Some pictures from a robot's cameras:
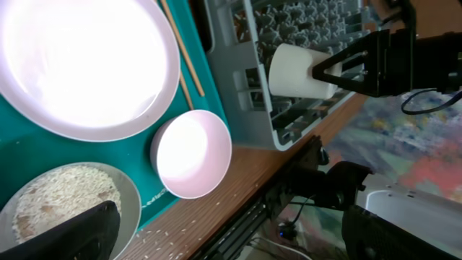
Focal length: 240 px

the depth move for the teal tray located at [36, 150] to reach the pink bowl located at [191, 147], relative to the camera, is farther
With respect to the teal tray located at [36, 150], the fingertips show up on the right side of the frame.
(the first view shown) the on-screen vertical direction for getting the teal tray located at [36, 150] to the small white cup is up
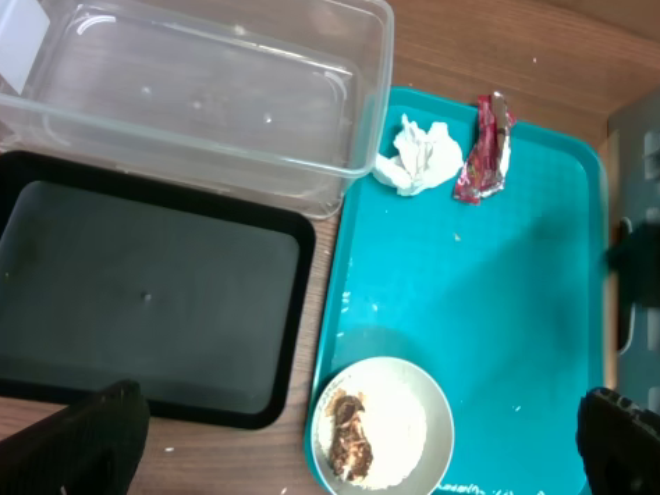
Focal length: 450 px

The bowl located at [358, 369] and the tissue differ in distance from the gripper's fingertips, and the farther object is the tissue.
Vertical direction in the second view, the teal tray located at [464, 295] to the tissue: up.
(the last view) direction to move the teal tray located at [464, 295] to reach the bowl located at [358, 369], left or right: left
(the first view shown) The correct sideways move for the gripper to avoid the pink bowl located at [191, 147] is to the right.
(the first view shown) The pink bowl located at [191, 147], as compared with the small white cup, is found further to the left in the image.
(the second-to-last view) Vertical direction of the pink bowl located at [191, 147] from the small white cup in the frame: down
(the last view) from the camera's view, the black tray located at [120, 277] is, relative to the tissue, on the left.
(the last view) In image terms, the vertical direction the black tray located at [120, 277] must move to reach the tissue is up.
